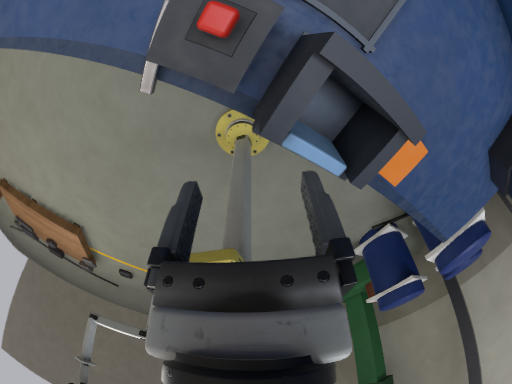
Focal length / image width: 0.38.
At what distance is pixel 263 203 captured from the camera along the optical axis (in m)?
1.734

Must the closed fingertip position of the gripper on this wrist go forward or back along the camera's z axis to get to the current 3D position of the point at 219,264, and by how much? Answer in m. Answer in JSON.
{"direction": "back", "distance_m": 0.061}

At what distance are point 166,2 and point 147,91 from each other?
0.544ft

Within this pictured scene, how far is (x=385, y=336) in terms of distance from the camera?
8.396 ft

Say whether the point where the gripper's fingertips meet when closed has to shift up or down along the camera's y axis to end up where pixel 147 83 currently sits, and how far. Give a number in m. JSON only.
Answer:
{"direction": "up", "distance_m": 0.189}

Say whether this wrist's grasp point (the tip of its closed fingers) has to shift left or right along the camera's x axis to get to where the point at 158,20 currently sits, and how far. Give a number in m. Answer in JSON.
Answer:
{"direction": "left", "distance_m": 0.152}

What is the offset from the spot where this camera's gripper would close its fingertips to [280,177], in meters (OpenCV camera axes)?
(0.198, -0.110, 1.406)

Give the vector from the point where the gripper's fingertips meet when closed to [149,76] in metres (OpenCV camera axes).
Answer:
(-0.183, -0.198, 0.135)

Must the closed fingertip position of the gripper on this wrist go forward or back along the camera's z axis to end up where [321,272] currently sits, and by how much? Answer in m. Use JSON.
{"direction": "back", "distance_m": 0.068}

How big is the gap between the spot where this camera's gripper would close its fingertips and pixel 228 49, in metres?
0.191

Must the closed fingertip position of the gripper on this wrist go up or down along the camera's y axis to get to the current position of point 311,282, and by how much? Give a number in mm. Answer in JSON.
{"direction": "down", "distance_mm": 36}

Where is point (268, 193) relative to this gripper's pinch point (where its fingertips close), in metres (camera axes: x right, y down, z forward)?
(0.110, 0.017, 1.521)

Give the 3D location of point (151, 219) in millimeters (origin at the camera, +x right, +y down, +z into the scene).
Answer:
(-1126, 296, 1884)

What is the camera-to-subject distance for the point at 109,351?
4510 millimetres

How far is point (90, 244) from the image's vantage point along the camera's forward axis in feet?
7.855

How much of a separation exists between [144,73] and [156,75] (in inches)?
0.94

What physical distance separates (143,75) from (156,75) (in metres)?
0.025

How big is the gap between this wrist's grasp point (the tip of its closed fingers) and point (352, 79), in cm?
16.4

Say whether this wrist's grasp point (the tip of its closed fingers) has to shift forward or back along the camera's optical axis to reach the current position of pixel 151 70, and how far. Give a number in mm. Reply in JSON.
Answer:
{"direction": "forward", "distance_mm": 128}

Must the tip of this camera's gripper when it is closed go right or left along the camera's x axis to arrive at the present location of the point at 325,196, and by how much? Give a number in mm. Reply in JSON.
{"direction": "right", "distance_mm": 43}
